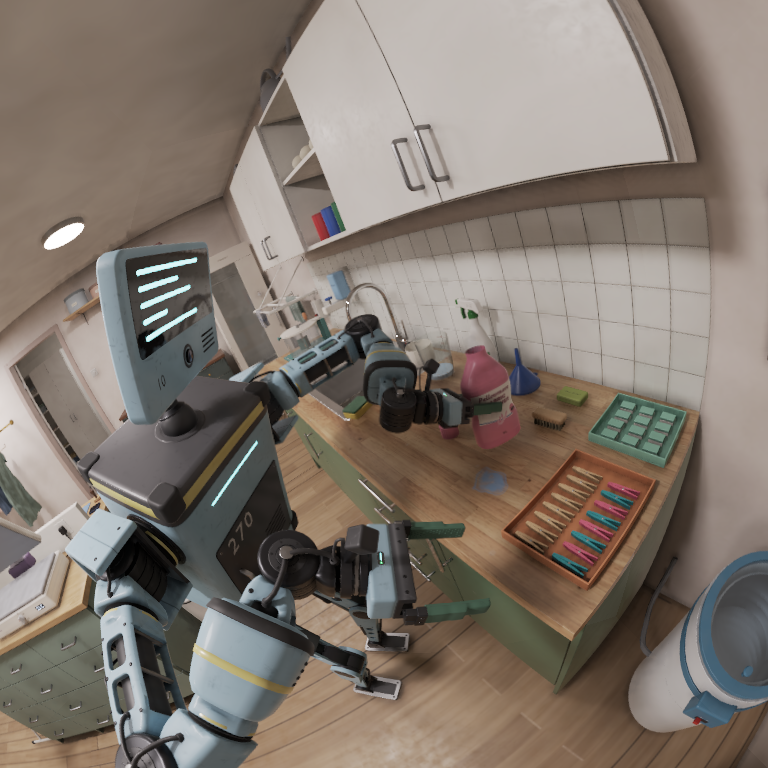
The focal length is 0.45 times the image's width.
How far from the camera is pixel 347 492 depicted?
1.853m

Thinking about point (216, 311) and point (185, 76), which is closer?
point (185, 76)

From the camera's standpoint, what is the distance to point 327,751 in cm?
78.0

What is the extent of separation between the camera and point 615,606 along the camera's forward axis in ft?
1.915

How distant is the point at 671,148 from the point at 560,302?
604mm

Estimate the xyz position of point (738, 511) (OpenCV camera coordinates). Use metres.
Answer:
(0.980, 0.352, 0.535)

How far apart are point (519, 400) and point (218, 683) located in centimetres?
93.7

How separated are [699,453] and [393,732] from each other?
1.405m

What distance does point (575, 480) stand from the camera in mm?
606

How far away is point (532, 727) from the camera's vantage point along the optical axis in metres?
0.685

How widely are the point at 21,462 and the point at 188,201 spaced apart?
378.5 cm

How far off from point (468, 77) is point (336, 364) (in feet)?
2.322

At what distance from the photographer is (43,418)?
8.969ft

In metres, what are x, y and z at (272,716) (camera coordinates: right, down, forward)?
(-0.493, 1.469, 0.951)

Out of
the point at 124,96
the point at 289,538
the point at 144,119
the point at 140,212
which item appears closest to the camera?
the point at 289,538

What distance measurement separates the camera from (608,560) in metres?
0.432

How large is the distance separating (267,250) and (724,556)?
7.562ft

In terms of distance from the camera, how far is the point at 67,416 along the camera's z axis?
3.684 m

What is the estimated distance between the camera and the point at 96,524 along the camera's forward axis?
1.228ft

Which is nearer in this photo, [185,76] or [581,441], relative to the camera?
[581,441]

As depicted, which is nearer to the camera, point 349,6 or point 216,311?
point 349,6

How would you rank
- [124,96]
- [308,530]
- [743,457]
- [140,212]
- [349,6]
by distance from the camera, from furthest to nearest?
[140,212] → [308,530] → [124,96] → [743,457] → [349,6]

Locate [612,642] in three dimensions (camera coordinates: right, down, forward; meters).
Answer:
(0.871, 0.985, 0.837)
